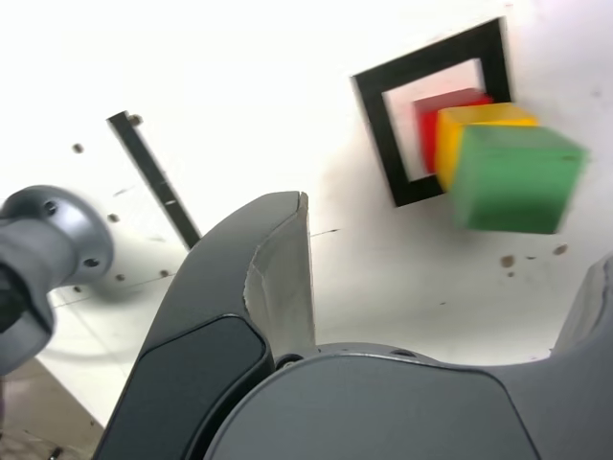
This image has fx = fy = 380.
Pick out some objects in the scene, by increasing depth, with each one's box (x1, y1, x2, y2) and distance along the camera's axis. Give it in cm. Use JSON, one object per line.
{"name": "green cube", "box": [450, 126, 587, 234], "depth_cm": 15.3}
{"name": "yellow cube", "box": [435, 103, 538, 191], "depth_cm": 19.7}
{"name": "red cube", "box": [413, 88, 492, 173], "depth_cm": 23.2}

